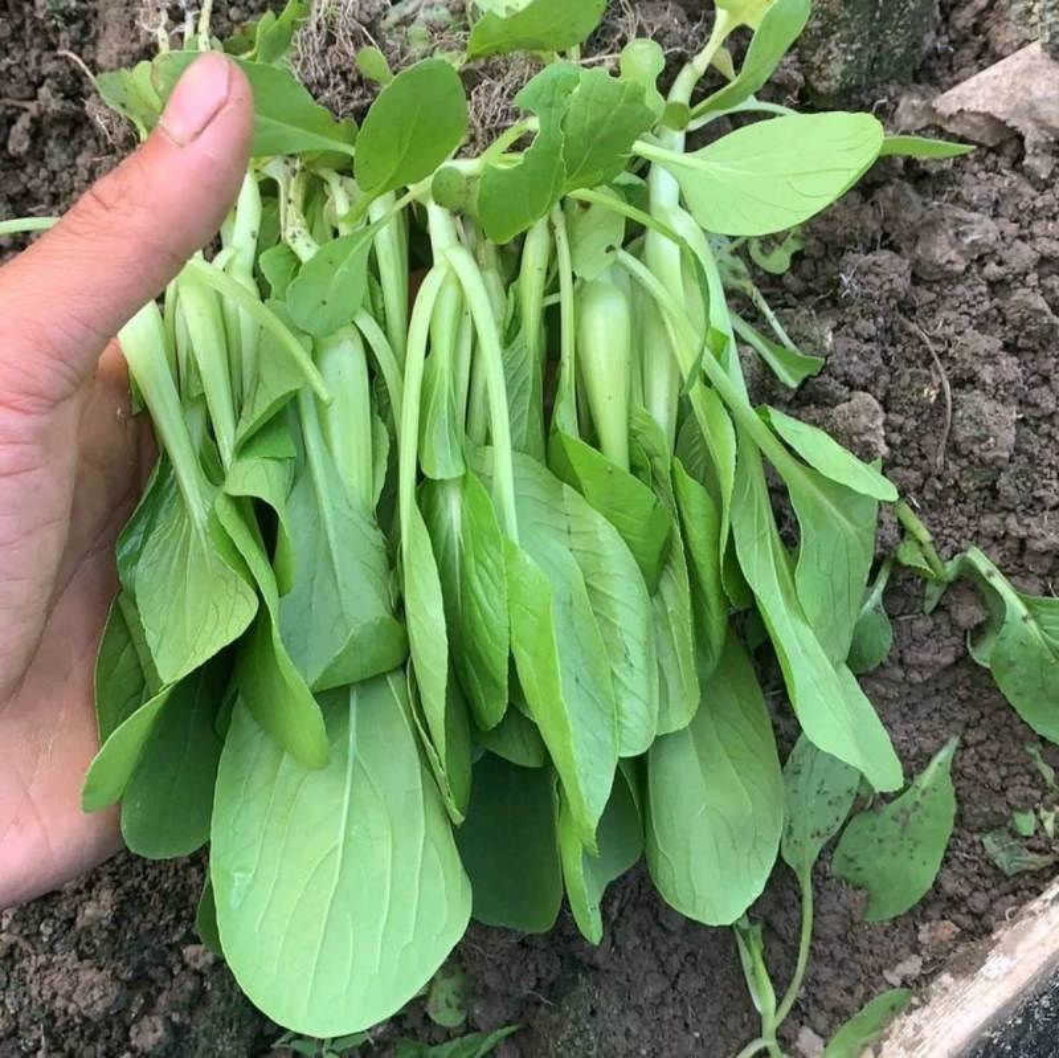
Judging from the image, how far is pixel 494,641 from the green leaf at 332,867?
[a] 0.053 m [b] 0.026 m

a

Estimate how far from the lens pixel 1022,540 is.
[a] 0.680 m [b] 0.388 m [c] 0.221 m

b

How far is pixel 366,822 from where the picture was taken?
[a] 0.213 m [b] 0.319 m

b

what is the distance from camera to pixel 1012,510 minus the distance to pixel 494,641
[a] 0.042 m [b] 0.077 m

b

